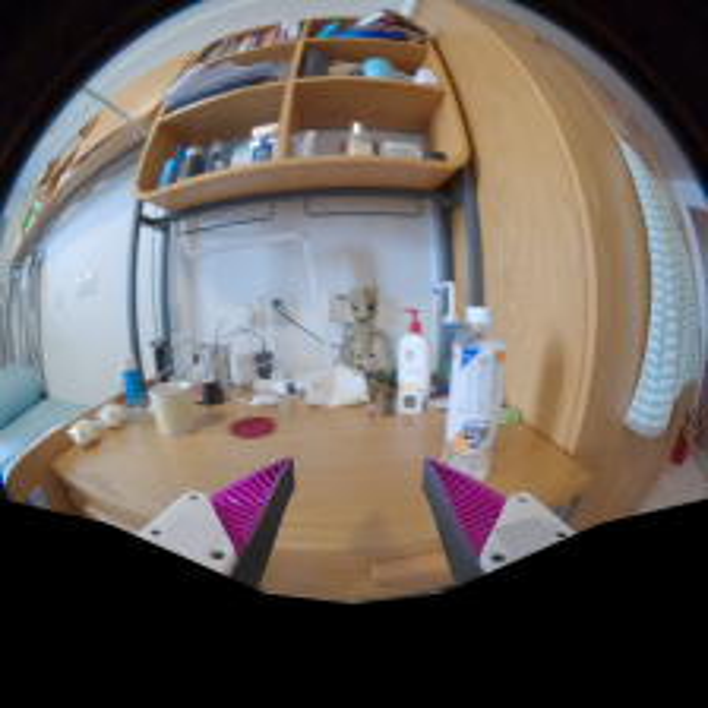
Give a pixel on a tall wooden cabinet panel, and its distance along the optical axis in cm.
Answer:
[564,238], 29.4 cm

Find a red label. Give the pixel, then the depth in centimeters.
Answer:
(254, 428), 45.7 centimeters

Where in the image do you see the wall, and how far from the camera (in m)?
(317,286), 0.747 m

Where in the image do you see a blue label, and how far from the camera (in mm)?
(478, 387), 253 mm

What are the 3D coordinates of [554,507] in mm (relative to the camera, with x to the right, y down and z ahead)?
(223, 174, 206)

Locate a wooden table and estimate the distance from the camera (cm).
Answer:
(333, 475), 32.9 cm

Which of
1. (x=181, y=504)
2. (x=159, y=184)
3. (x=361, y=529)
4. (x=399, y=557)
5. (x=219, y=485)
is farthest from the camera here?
(x=159, y=184)

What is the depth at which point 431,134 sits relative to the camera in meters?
0.571

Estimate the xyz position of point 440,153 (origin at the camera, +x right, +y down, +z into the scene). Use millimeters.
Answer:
(183, -428, 456)

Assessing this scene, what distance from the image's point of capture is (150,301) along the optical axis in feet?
2.353

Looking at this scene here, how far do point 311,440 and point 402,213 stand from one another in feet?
2.106

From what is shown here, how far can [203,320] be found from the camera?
2.420ft

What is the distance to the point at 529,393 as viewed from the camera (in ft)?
1.375

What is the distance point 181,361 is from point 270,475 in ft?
2.662

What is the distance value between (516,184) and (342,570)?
0.621 meters

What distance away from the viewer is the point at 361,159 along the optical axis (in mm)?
446

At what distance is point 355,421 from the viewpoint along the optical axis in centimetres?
49.2

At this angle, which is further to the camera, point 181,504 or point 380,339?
point 380,339

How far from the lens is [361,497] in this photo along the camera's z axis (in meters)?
0.283

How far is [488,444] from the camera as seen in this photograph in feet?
0.873

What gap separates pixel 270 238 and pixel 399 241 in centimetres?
36.0

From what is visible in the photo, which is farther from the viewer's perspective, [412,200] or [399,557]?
[412,200]
